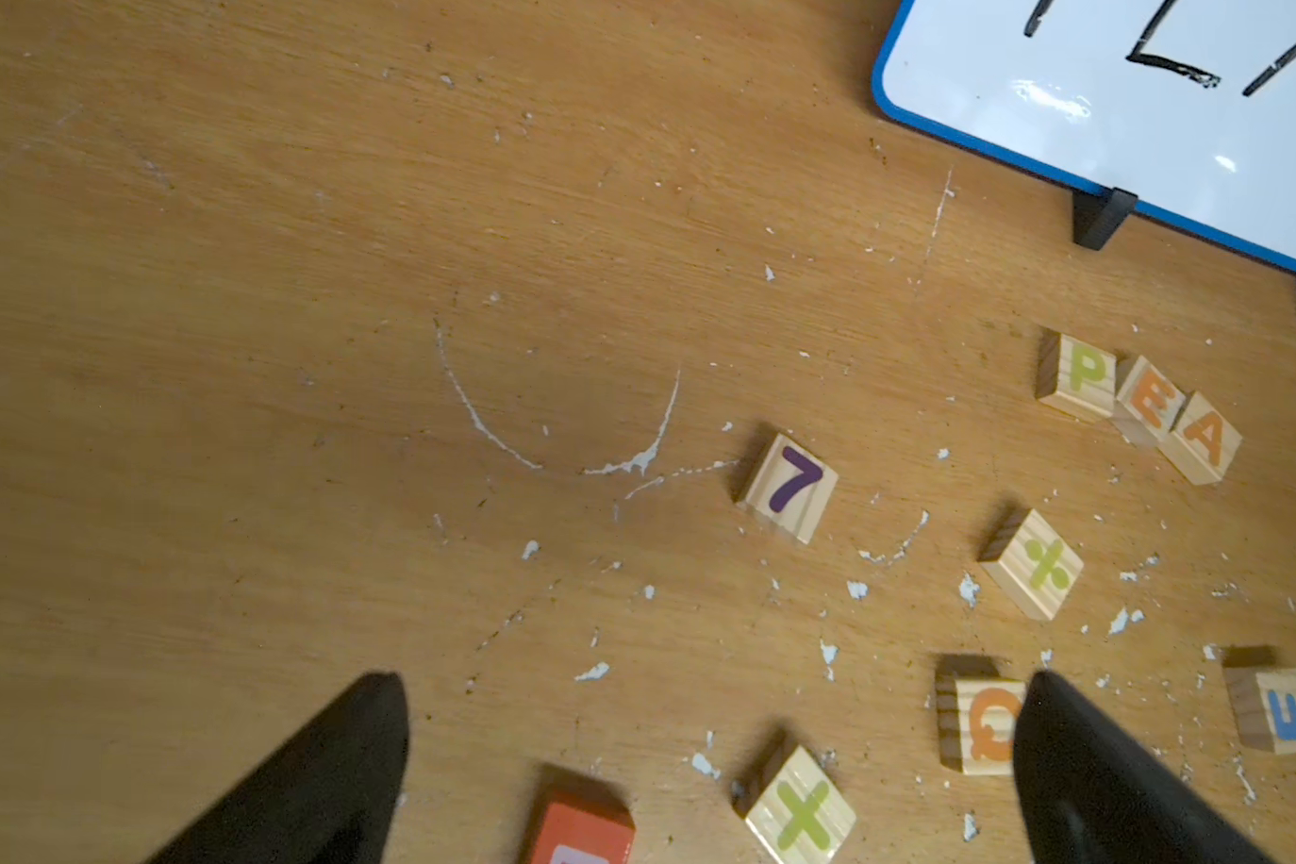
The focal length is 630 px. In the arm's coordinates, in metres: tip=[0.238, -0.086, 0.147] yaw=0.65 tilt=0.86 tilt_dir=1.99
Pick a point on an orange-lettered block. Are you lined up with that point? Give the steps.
Orange-lettered block: pixel (583, 840)
Where the gripper would land if lowered straight down: (583, 642)
Error right in the image ~ 0.001 m
Error up in the image ~ -0.053 m
Image right, in the arm's axes = (cos(yaw), sin(yaw)) = (cos(0.65), sin(0.65)) = (0.796, 0.605)
Image up, in the arm's axes = (-sin(yaw), cos(yaw)) = (-0.605, 0.796)
Move = error right * image right + error up * image up = 0.001 * (0.796, 0.605) + (-0.053) * (-0.605, 0.796) = (0.033, -0.042) m
Goal = tip + move = (0.238, -0.086) + (0.033, -0.042) = (0.271, -0.128) m
Distance to move = sqrt(0.033**2 + (-0.042)**2) = 0.053 m
Lined up (within 0.02 m)? 0.053 >= 0.02, so no
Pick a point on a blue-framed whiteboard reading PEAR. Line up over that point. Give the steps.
Blue-framed whiteboard reading PEAR: pixel (1243, 3)
Where the gripper would land if lowered straight down: (583, 642)
Error right in the image ~ 0.260 m
Error up in the image ~ 0.237 m
Image right, in the arm's axes = (cos(yaw), sin(yaw)) = (cos(0.65), sin(0.65)) = (0.796, 0.605)
Image up, in the arm's axes = (-sin(yaw), cos(yaw)) = (-0.605, 0.796)
Move = error right * image right + error up * image up = 0.260 * (0.796, 0.605) + 0.237 * (-0.605, 0.796) = (0.064, 0.346) m
Goal = tip + move = (0.238, -0.086) + (0.064, 0.346) = (0.302, 0.260) m
Distance to move = sqrt(0.064**2 + 0.346**2) = 0.352 m
Lined up before moving (within 0.02 m)? 0.352 >= 0.02, so no
